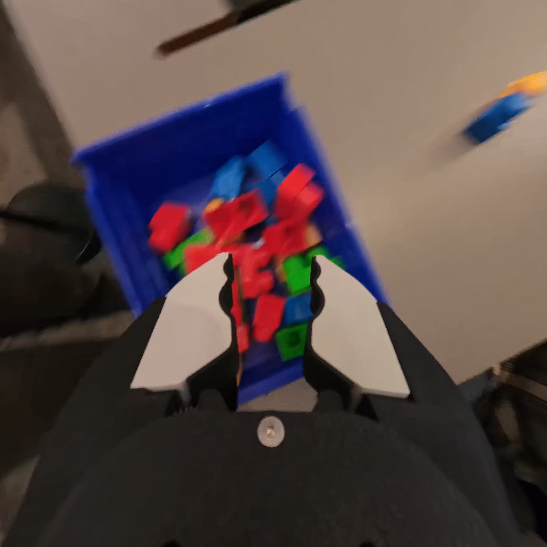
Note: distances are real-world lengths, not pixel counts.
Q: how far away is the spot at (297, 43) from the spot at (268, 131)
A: 163 millimeters.
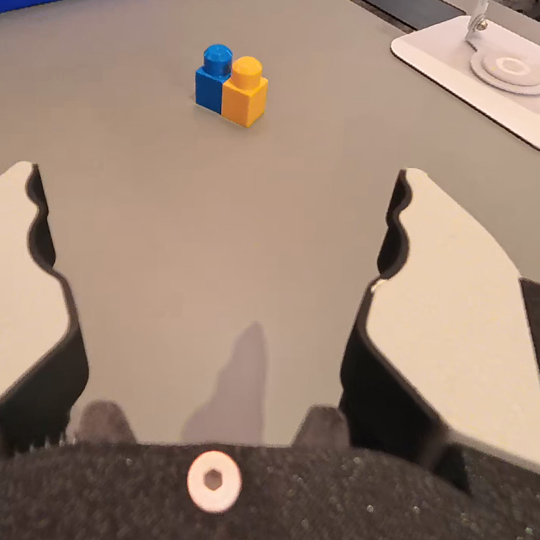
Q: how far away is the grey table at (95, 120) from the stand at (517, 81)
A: 437 millimeters.
